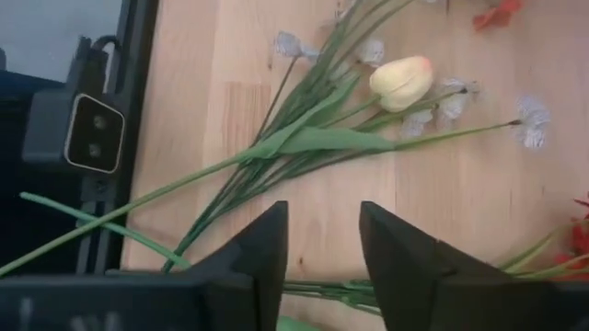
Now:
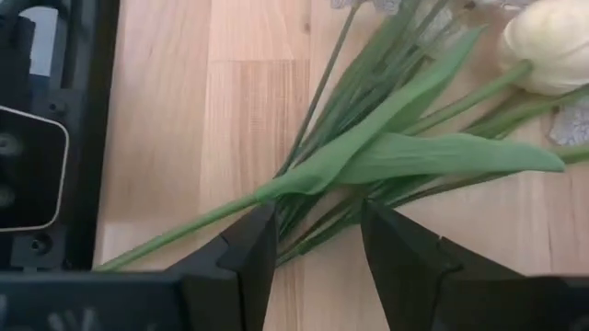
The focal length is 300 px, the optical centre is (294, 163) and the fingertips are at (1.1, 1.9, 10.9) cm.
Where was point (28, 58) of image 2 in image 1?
[104, 73]
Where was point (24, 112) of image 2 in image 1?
[105, 104]
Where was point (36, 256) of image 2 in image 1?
[97, 193]
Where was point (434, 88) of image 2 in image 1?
[334, 104]
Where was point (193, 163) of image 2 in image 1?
[199, 141]
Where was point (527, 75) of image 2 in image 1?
[378, 101]
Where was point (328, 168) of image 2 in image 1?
[275, 144]
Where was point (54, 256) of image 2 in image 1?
[109, 195]
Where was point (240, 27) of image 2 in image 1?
[231, 63]
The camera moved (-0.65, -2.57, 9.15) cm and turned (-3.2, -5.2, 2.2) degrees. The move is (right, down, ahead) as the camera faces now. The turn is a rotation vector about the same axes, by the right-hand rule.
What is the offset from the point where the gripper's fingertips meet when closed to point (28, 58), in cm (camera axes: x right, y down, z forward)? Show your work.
Match in image 1: (104, 73)
Lens distortion: small
Corrected for the turn = (104, 73) rotated by (3.2, 5.2, -2.2) degrees = (134, 66)
Disparity in x = 134 - 28 = 106 px
Pixels from centre = 134 - 294 = -160 px
Depth = (focal length * move right - pixels from centre * move ahead) / disparity = (300 * (-0.65) - (-160) * 9.15) / 106 = (-195 - (-1464)) / 106 = 1269 / 106 = 12.0 cm
Right of the camera = (x - centre x) * depth / focal length = (28 - 294) * 12.0 / 300 = -10.6 cm
Down from the camera = (y - centre y) * depth / focal length = (58 - 163) * 12.0 / 300 = -4.2 cm
From the fingertips = (right, down, depth) - fingertips = (-10.6, -4.2, 12.0) - (1.1, 1.9, 10.9) = (-11.7, -6.1, 1.1) cm
Between the fingers? no
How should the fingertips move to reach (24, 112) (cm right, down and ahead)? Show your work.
Match in image 1: (105, 104)
Lens distortion: small
Corrected for the turn = (105, 104) rotated by (3.2, 5.2, -2.2) degrees = (137, 96)
Disparity in x = 137 - 24 = 113 px
Pixels from centre = 137 - 294 = -157 px
Depth = (focal length * move right - pixels from centre * move ahead) / disparity = (300 * (-0.65) - (-157) * 9.15) / 113 = (-195 - (-1436.55)) / 113 = 1241.55 / 113 = 11.0 cm
Right of the camera = (x - centre x) * depth / focal length = (24 - 294) * 11.0 / 300 = -9.9 cm
Down from the camera = (y - centre y) * depth / focal length = (112 - 163) * 11.0 / 300 = -1.9 cm
From the fingertips = (right, down, depth) - fingertips = (-9.9, -1.9, 11.0) - (1.1, 1.9, 10.9) = (-11.0, -3.8, 0.1) cm
Between the fingers? no
